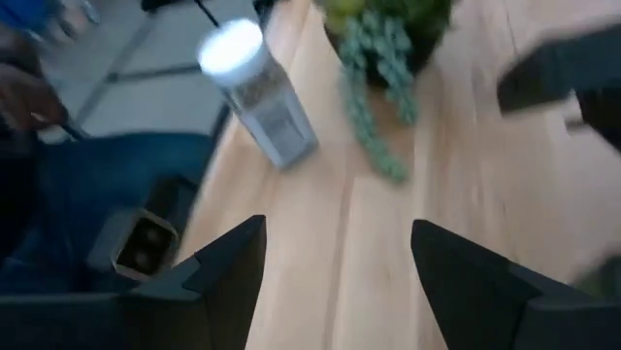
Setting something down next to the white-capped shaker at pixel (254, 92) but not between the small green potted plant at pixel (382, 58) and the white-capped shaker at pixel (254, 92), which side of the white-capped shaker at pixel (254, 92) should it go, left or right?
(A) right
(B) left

(B)

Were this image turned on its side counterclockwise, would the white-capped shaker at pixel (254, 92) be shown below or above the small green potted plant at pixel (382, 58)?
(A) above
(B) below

(B)

